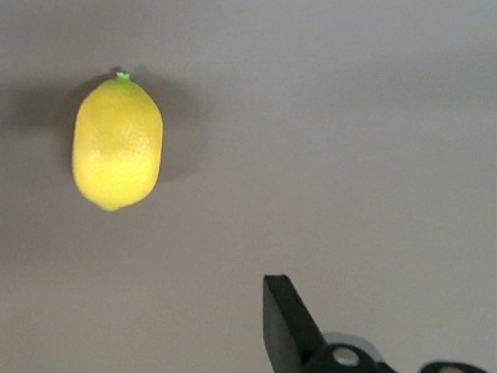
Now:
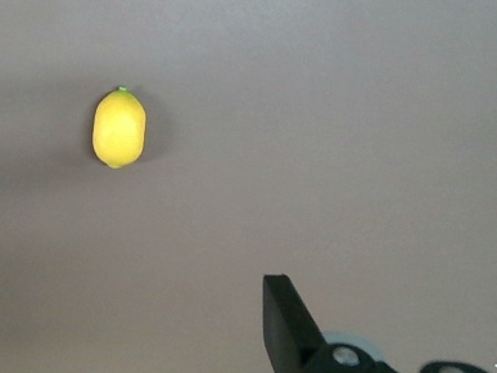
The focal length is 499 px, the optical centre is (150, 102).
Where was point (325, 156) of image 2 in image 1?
[449, 173]
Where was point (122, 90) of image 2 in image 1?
[123, 79]
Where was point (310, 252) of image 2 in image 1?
[403, 299]
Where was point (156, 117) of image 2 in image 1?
[177, 121]
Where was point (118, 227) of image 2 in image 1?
[123, 265]
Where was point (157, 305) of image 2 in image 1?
[179, 357]
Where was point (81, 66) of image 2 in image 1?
[53, 34]
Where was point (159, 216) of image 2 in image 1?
[184, 253]
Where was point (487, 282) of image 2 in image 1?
out of view
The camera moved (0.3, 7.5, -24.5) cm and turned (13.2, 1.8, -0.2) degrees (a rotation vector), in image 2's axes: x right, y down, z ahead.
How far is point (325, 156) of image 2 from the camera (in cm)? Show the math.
Same point in image 1: (449, 173)
Lens distortion: small
Without the rotation = (449, 173) rotated by (-13.2, -1.8, 0.2) degrees = (445, 295)
Shift in y = 295 - 156 = 139 px
Pixels from centre = 295 - 102 = 193 px
Depth = (focal length · move down - pixels from centre · move ahead) / shift = (499 · 7.5 - 193 · (-24.5)) / 139 = (3742.5 - (-4728.5)) / 139 = 8471 / 139 = 60.9 cm
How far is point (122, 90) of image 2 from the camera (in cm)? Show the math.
Same point in image 1: (123, 79)
Lens distortion: small
Without the rotation = (123, 79) rotated by (-13.2, -1.8, 0.2) degrees = (106, 195)
Shift in y = 195 - 90 = 105 px
Pixels from centre = 195 - 102 = 93 px
Depth = (focal length · move down - pixels from centre · move ahead) / shift = (499 · 7.5 - 93 · (-24.5)) / 105 = (3742.5 - (-2278.5)) / 105 = 6021 / 105 = 57.3 cm
